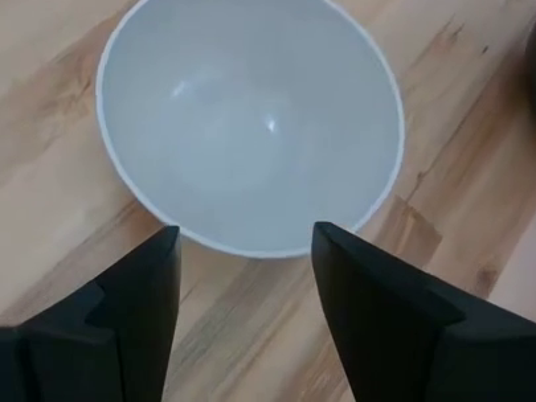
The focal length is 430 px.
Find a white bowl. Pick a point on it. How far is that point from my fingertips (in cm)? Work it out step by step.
Where the fingertips would meet: at (244, 243), depth ≈ 11.0 cm
White bowl: at (249, 99), depth ≈ 27.3 cm
Forward = object depth − fingertip depth = 27.3 − 11.0 = 16.3 cm
Right of the fingertips ≈ 1.8 cm
Down from the fingertips ≈ -6.3 cm
Total distance = √(forward² + right² + down²) = √(16.3² + 1.8² + (-6.3)²) = 17.6 cm
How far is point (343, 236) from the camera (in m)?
0.10
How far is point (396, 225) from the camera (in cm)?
27.6
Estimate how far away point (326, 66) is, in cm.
24.6
